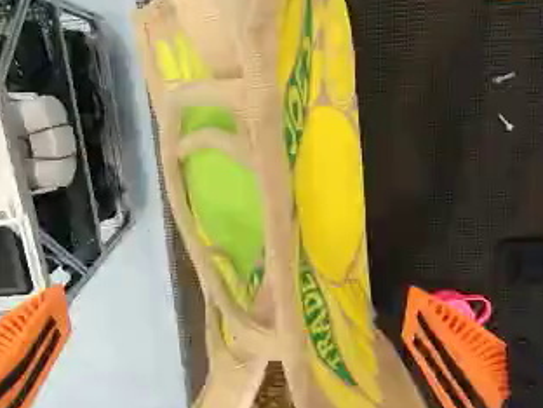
**Question:** How far back from the lens is the point at (380, 58), in centimeters? Just the number.
**Answer:** 47.5

**Question:** How far back from the lens is the point at (86, 199), in centimeters? Just the number.
**Answer:** 82.8

**Question:** How far back from the lens is the point at (376, 220), in centimeters? Just the number.
**Answer:** 52.3

**Question:** How far back from the lens is the point at (100, 340), in centimeters? Just the number.
**Answer:** 122.0

**Question:** How far back from the lens is the point at (441, 257), in centimeters? Just the number.
**Answer:** 54.1

**Question:** How far back from the lens is the point at (115, 269), in centimeters? Just the number.
**Answer:** 115.6

